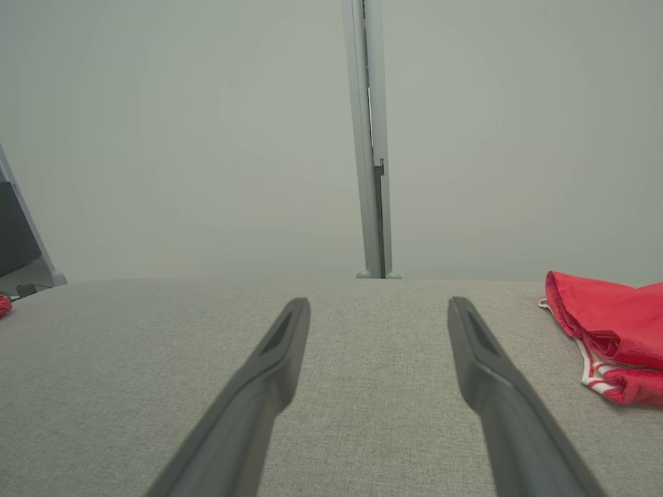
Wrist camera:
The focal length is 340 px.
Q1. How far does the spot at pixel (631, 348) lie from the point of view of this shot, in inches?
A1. Roughly 8.5 in.

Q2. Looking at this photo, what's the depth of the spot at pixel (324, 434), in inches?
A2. The spot at pixel (324, 434) sits about 8.9 in away.

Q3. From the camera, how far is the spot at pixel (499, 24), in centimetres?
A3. Around 58.3 cm.

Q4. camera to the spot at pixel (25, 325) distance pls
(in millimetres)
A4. 468 mm from the camera.

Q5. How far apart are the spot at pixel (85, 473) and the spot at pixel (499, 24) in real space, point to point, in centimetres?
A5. Looks like 79.0 cm.

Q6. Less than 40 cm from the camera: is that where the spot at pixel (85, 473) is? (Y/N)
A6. Y

